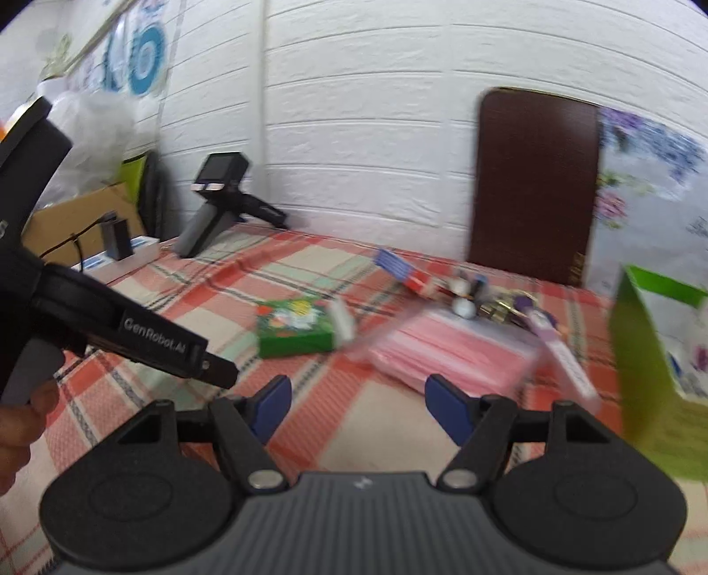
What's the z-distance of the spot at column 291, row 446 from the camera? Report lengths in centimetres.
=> 17.4
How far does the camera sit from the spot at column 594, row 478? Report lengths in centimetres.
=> 4.7
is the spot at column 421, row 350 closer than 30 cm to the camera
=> yes
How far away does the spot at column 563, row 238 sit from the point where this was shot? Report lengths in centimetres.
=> 36.1
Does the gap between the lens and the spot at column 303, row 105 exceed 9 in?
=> yes
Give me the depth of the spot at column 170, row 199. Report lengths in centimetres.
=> 69.1
